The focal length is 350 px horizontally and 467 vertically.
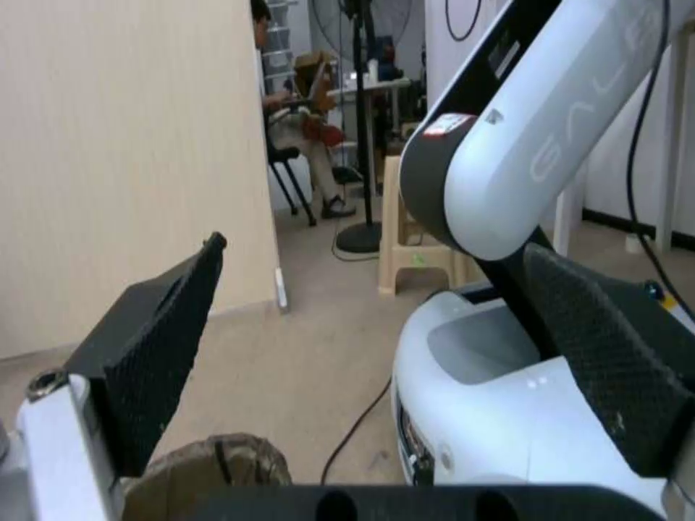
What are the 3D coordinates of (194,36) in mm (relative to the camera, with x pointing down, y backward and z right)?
(-588, -1214, -537)

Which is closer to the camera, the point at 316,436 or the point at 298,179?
the point at 316,436

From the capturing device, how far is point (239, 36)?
1.247 m

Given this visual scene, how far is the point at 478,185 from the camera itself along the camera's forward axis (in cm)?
40.6

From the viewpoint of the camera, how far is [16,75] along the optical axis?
3.684ft

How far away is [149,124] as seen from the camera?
1239mm

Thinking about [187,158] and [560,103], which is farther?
[187,158]

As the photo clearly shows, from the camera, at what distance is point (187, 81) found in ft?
4.063

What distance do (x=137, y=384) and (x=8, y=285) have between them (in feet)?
5.354

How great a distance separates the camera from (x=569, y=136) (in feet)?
1.310

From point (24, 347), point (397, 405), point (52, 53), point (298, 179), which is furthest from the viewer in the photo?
point (298, 179)

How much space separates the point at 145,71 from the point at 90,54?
16.5cm

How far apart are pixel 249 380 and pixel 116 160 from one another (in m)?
0.779

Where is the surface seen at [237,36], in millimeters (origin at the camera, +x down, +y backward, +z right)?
(-602, -1245, -397)

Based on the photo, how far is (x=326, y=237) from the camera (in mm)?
2126

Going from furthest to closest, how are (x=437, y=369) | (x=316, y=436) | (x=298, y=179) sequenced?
(x=298, y=179), (x=316, y=436), (x=437, y=369)

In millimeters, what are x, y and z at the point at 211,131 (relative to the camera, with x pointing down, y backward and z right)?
(-360, -1290, -507)

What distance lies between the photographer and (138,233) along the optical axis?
1.298 metres

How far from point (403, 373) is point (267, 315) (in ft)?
2.731

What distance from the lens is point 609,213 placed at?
5.505 feet

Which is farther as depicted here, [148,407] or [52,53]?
[52,53]

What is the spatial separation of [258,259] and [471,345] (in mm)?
968

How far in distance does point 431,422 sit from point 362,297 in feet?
2.909
